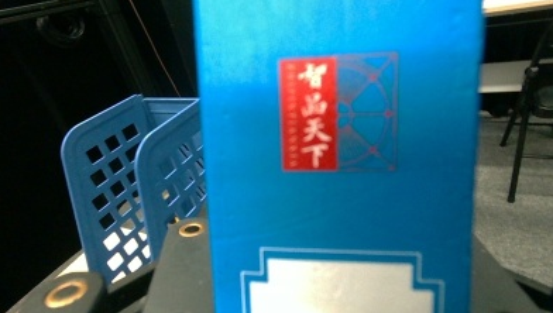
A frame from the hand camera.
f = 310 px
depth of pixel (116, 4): 47.3 inches
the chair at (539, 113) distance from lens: 44.9 inches
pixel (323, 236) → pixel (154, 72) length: 57.9 inches
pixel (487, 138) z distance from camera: 67.9 inches
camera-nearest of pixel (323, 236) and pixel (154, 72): pixel (323, 236)
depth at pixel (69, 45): 46.8 inches
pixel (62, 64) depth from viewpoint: 46.4 inches
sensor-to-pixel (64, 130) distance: 47.3 inches
